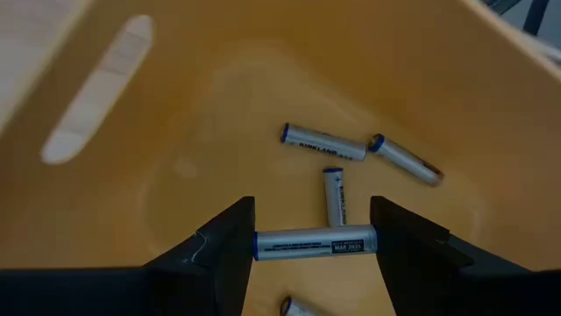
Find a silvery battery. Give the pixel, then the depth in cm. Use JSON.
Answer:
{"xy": [312, 243], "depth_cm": 9.5}

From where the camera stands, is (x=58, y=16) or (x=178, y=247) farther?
(x=58, y=16)

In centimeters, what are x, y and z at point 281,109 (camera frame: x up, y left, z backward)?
(2.6, 0.1, -14.9)

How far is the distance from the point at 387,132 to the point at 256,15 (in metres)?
0.091

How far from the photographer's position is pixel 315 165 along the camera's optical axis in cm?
15.2

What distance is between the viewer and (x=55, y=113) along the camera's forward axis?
75mm

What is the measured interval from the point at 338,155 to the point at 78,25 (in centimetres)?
11.9

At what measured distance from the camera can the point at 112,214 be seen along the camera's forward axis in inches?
5.42

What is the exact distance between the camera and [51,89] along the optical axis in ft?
0.223

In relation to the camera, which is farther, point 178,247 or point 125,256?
point 125,256

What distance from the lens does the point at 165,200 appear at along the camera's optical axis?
0.465 feet

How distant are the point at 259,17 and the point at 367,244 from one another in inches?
4.28

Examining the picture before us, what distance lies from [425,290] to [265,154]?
9.7 centimetres

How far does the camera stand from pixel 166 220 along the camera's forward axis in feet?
0.465

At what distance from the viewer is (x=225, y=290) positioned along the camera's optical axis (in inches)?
2.72

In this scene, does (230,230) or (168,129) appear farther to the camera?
(168,129)

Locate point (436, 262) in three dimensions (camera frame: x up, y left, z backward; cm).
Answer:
(-2.3, -3.5, -6.4)

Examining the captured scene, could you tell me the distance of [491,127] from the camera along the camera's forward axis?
12.7 cm
